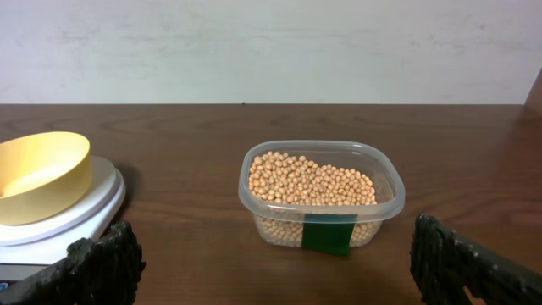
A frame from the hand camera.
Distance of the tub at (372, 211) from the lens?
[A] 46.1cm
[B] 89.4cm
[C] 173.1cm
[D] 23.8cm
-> D
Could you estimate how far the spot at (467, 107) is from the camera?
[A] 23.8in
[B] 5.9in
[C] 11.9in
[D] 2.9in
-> A
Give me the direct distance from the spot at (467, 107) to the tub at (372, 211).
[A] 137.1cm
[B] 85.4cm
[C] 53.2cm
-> C
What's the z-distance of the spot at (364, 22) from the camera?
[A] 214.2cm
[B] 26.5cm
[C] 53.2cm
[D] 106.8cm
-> C
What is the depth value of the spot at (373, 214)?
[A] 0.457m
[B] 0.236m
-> B
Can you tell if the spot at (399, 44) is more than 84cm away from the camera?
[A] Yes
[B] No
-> B
